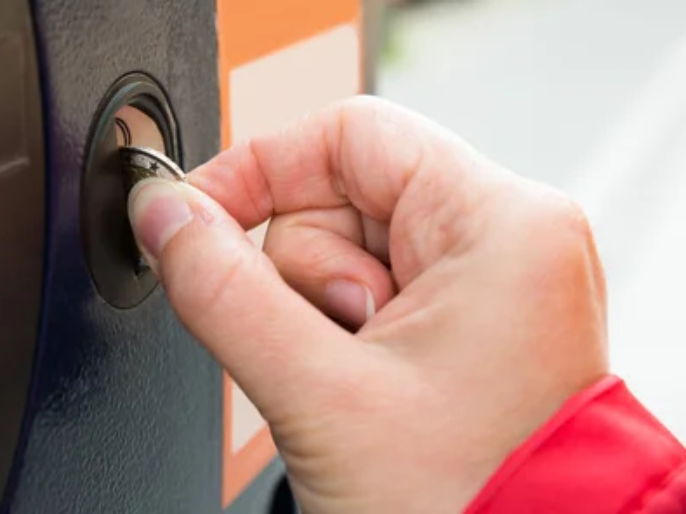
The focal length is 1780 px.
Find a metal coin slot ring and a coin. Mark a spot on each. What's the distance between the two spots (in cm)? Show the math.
Metal coin slot ring: pixel (112, 179), depth ≈ 47.2 cm
Coin: pixel (146, 165), depth ≈ 47.8 cm
Gap across the image ≈ 1.0 cm
Depth gap = 47.8 - 47.2 = 0.6 cm
Total distance = sqrt(gap across the image^2 + depth gap^2) = sqrt(1.0^2 + 0.6^2) = 1.2 cm
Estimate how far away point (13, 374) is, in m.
0.44
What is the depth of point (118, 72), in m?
0.47
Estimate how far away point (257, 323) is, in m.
0.44
